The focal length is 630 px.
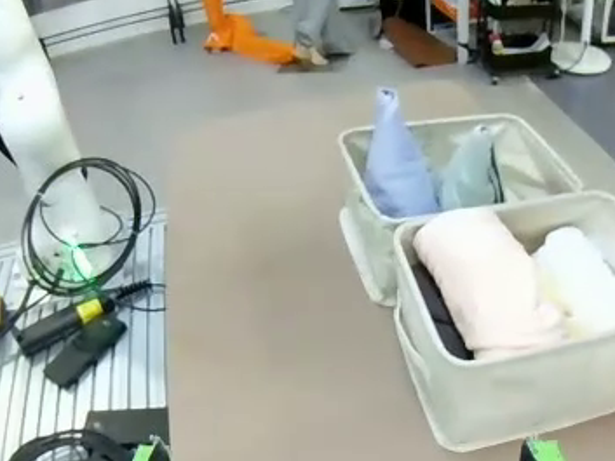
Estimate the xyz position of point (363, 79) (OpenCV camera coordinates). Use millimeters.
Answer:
(292, -818, 3333)

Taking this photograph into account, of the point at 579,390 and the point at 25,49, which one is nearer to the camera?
the point at 579,390

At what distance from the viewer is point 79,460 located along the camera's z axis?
0.796m

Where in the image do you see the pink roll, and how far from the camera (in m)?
(483,284), 0.591 m

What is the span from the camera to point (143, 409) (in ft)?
2.827

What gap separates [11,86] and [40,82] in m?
0.048

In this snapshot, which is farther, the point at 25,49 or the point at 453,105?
the point at 453,105

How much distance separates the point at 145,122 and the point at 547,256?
2.815 metres

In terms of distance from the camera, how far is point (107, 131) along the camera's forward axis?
3.208 metres

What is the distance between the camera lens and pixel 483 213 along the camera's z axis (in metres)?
0.685

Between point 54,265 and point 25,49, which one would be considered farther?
point 54,265

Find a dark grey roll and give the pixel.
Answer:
[432, 317]

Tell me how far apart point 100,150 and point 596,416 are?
9.316 feet

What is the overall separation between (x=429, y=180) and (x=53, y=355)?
2.172ft

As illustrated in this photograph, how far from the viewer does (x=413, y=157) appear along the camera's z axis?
813mm

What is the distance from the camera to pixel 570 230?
0.721 metres

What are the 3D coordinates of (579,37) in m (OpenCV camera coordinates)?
(1.538, -1.134, 3.291)

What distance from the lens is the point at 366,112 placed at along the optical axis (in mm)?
1190

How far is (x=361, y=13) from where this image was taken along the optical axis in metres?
4.219
